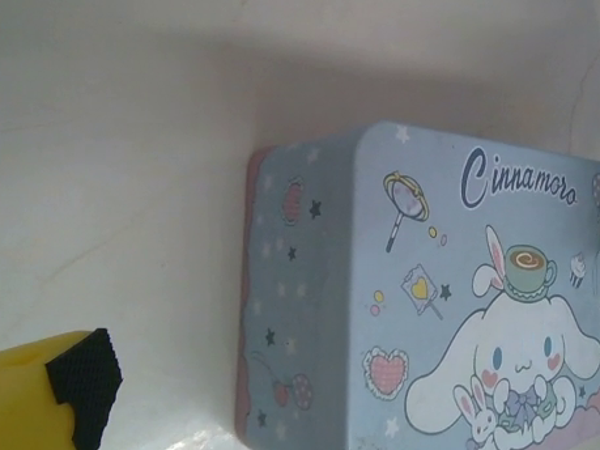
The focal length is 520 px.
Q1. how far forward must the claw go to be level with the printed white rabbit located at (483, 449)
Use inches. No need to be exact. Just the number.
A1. 2

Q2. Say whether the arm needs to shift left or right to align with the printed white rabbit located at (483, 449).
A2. right

